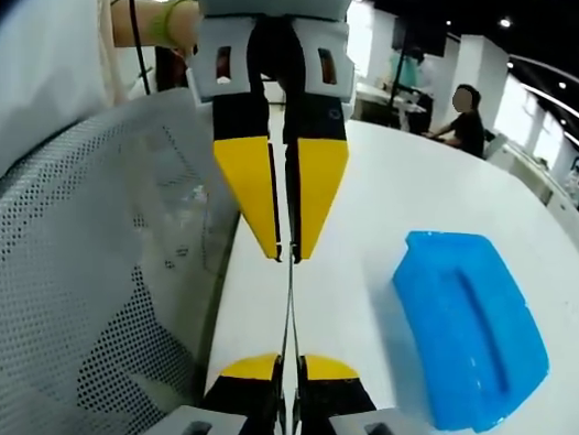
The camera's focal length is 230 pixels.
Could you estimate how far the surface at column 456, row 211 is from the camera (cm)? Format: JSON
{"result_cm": 32.9}
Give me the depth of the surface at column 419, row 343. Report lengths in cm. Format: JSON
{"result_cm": 14.7}
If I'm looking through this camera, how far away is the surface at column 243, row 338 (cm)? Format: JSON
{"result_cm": 15.3}
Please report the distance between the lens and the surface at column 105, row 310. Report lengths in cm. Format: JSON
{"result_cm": 12.1}
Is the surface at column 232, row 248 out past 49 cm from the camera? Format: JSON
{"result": false}
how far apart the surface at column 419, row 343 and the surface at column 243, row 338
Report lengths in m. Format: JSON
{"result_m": 0.142}
